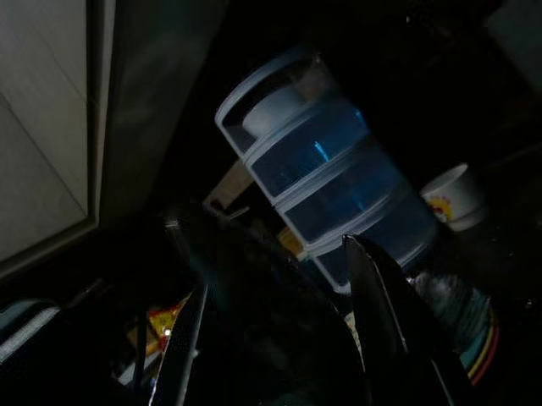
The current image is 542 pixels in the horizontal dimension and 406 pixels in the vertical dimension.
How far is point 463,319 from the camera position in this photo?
315 millimetres

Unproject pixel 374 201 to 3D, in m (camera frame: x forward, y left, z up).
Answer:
(0.575, -0.180, -0.018)

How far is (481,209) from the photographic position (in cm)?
52.7

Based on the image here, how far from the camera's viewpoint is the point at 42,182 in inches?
41.24

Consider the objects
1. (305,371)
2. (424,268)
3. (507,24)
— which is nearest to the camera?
(305,371)

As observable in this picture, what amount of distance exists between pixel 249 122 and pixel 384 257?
0.542 meters

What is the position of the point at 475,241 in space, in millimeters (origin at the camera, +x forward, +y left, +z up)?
(492, -302, -75)

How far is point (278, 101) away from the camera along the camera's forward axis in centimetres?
59.0

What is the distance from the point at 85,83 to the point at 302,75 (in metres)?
0.402

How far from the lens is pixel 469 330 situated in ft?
1.000

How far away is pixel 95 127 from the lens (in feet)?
2.525

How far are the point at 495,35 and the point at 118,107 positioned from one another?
67.9 cm

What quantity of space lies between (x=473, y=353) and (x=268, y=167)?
402 mm

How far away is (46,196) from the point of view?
1121 millimetres

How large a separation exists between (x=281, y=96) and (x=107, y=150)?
0.513 metres

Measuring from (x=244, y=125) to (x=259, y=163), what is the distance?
7.5 centimetres

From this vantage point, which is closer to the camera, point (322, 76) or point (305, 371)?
point (305, 371)

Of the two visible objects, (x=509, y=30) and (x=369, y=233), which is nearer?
(x=509, y=30)

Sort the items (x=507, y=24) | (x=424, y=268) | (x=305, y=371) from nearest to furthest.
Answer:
(x=305, y=371) < (x=507, y=24) < (x=424, y=268)

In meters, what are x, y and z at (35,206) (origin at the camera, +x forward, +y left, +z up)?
(1.133, 0.771, -0.056)

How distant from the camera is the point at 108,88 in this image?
0.648 metres

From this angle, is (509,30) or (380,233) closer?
(509,30)

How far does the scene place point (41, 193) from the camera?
3.570ft
